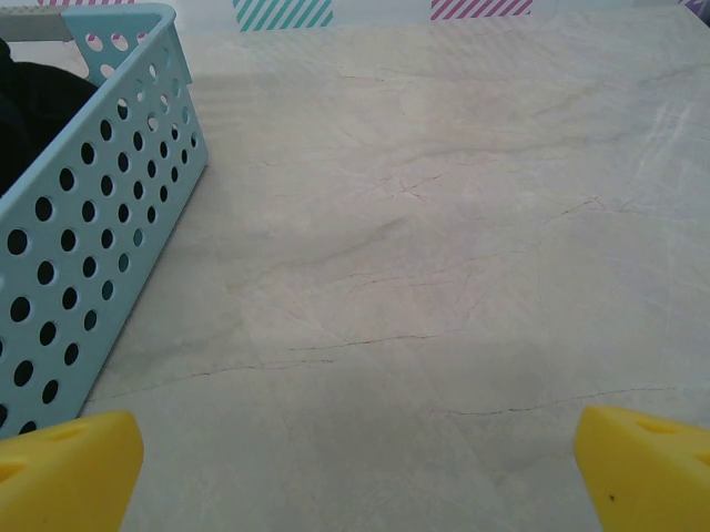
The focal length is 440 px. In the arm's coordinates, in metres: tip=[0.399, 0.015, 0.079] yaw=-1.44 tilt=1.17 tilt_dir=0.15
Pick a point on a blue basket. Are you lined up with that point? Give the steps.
Blue basket: at (90, 215)
Going straight down, the gripper lands at: (368, 506)
Gap right in the image ~ -0.102 m
Gap up in the image ~ 0.089 m
Image right, in the arm's axes = (cos(yaw), sin(yaw)) = (cos(-1.44), sin(-1.44)) = (0.130, -0.991)
Image up, in the arm's axes = (-sin(yaw), cos(yaw)) = (0.991, 0.130)
Move = gap right * image right + gap up * image up = -0.102 * (0.130, -0.991) + 0.089 * (0.991, 0.130) = (0.075, 0.113) m
Goal = tip + move = (0.399, 0.015) + (0.075, 0.113) = (0.474, 0.128) m
Distance to move = sqrt(0.075**2 + 0.113**2) = 0.136 m
Lined up (within 0.02 m)? 0.136 >= 0.02, so no
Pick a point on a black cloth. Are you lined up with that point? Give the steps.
Black cloth: at (40, 94)
Going straight down, the gripper lands at: (368, 506)
Gap right in the image ~ -0.140 m
Gap up in the image ~ 0.152 m
Image right, in the arm's axes = (cos(yaw), sin(yaw)) = (cos(-1.44), sin(-1.44)) = (0.130, -0.991)
Image up, in the arm's axes = (-sin(yaw), cos(yaw)) = (0.991, 0.130)
Move = gap right * image right + gap up * image up = -0.140 * (0.130, -0.991) + 0.152 * (0.991, 0.130) = (0.132, 0.159) m
Goal = tip + move = (0.399, 0.015) + (0.132, 0.159) = (0.531, 0.174) m
Distance to move = sqrt(0.132**2 + 0.159**2) = 0.207 m
Lined up (within 0.02 m)? 0.207 >= 0.02, so no
